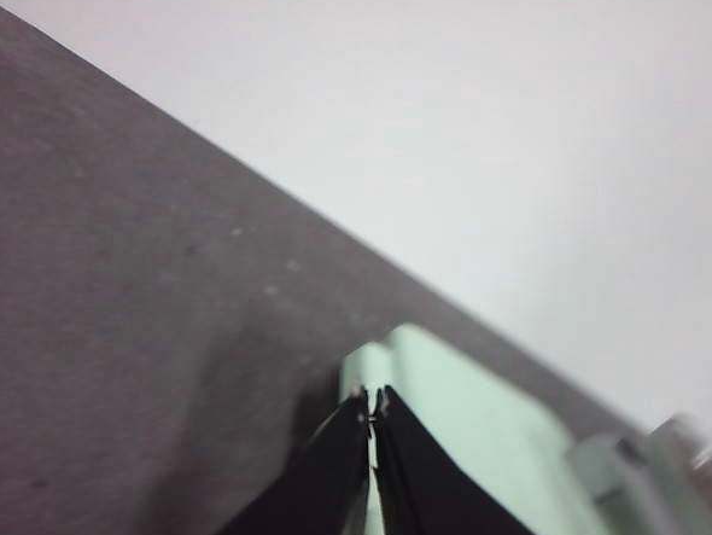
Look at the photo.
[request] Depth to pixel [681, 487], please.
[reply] 32.9 centimetres
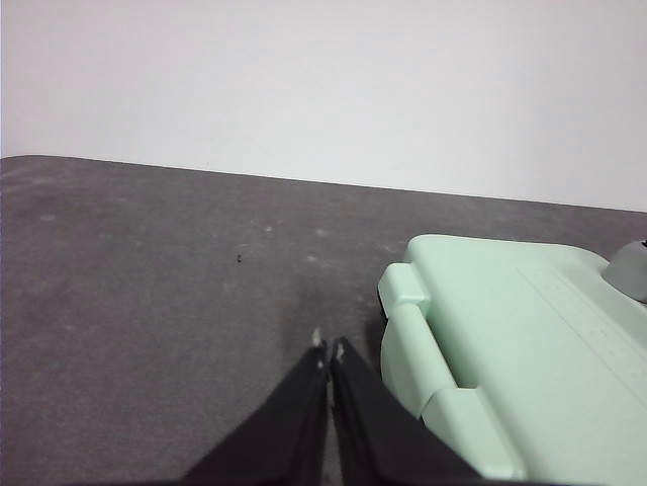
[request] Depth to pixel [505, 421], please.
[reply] 19.9 centimetres
